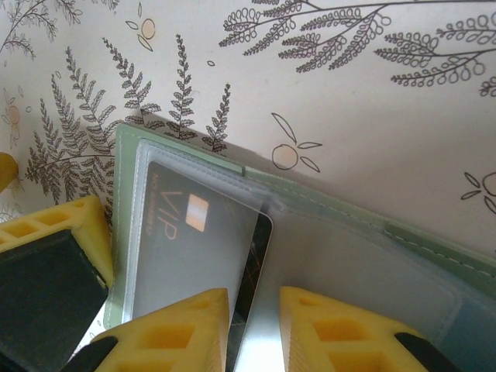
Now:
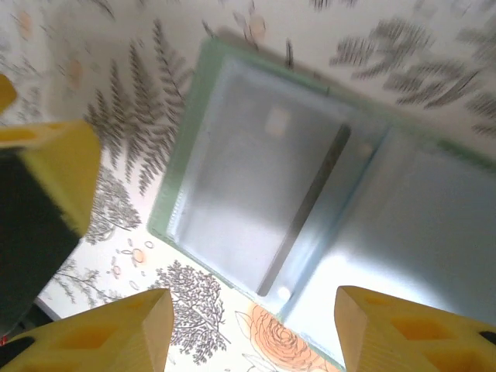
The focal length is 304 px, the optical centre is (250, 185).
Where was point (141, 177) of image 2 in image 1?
hidden
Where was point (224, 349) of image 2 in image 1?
out of view
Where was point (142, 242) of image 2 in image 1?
hidden
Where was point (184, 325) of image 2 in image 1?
out of view
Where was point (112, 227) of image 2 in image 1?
hidden
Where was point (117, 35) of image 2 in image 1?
[40, 72]
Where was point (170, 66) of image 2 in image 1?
[85, 92]
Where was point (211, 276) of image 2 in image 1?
hidden
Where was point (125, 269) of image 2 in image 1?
hidden
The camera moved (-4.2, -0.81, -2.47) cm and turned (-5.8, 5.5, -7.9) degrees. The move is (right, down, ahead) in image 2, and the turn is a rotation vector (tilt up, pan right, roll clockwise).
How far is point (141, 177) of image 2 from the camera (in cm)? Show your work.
Match in image 1: hidden, so can't triangulate
Estimated depth ~ 17.4 cm
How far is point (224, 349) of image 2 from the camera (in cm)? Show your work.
Match in image 1: out of view, so can't triangulate
Estimated depth ~ 16.7 cm
